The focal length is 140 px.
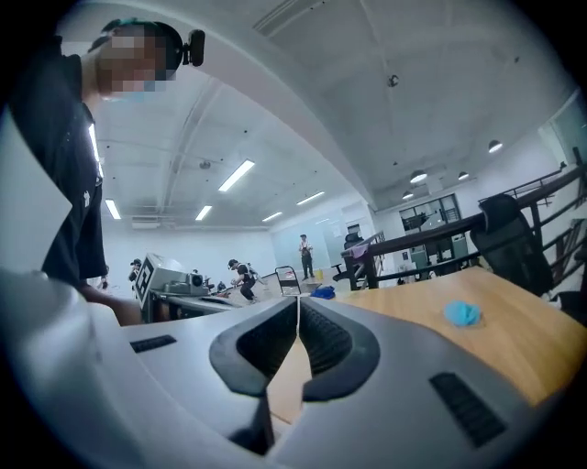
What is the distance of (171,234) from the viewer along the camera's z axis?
422.0cm

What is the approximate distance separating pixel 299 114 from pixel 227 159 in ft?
9.747

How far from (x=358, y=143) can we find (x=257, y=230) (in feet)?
20.501

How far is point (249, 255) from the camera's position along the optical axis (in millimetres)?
6747

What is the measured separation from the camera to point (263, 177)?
440.5 cm

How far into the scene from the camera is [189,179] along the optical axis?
10.535 ft

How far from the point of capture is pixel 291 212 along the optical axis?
22.315ft

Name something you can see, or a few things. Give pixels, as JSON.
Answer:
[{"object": "light blue trash", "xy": [463, 313]}]

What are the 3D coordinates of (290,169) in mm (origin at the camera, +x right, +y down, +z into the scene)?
(-241, -1998, 4362)

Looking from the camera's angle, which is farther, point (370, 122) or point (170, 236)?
point (170, 236)

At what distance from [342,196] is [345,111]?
3626 mm

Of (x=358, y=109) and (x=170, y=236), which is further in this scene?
(x=170, y=236)

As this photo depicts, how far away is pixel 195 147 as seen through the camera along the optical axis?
237.7 centimetres

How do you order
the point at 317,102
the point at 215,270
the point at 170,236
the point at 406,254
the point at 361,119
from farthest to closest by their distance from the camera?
1. the point at 406,254
2. the point at 215,270
3. the point at 170,236
4. the point at 361,119
5. the point at 317,102

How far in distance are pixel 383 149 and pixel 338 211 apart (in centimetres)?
290.7

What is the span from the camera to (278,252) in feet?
23.730

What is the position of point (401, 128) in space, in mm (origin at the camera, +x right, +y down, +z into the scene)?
(2771, -2689, 2670)

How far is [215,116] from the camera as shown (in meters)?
1.879
